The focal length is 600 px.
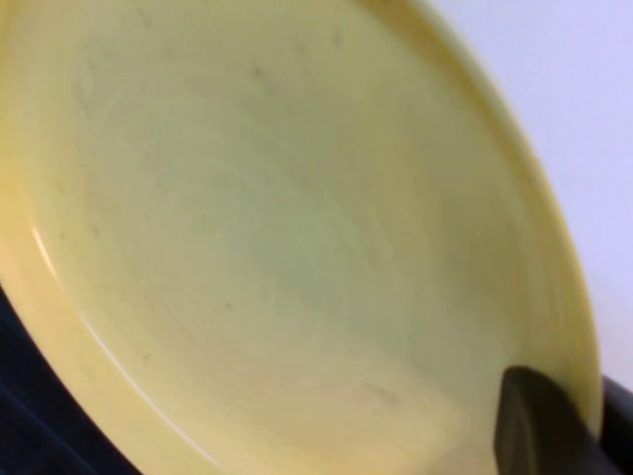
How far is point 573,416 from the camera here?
9.3 cm

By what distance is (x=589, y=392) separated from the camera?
10.1 cm

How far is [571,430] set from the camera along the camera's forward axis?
0.293ft

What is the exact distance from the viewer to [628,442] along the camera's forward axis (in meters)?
0.09

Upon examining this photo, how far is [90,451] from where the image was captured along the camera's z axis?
0.38 metres

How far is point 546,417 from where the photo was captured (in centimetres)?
9.3

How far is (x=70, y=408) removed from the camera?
0.39 m

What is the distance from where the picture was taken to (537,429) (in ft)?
0.30

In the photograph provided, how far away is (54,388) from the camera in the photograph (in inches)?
15.55
